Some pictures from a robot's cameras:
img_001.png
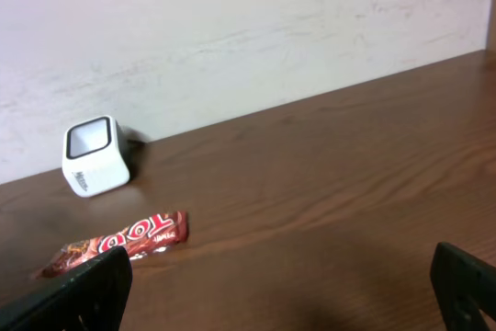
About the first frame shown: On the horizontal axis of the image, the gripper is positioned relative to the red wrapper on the right.
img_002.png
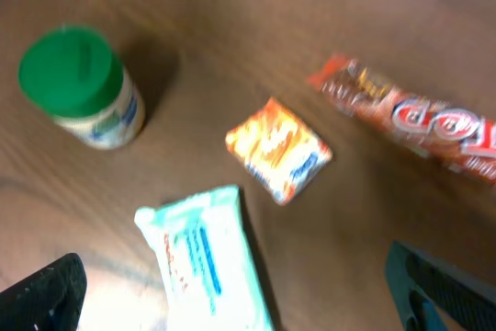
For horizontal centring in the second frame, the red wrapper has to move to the left.
